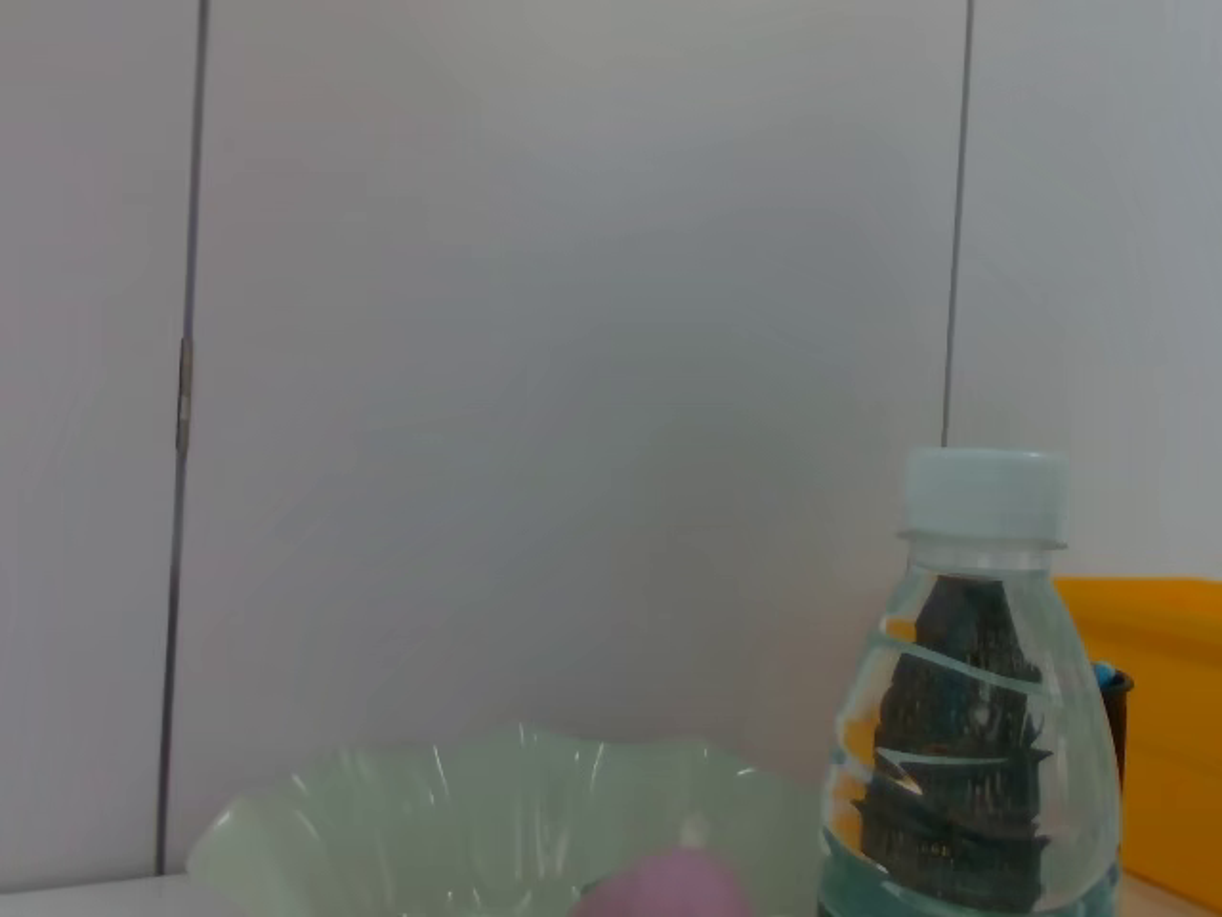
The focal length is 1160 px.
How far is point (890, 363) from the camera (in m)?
0.630
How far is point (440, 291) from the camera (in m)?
0.513
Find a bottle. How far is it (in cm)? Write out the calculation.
Position in the image: (974, 791)
Opposite edges: (854, 682), (1095, 682)
Size in the image = 1095 - 854 = 241 px
Actual size ≈ 4.7 cm
Depth = focal length * actual size / size in the image = 1160 * 4.7 / 241 = 22.6 cm
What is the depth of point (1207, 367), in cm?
76.0
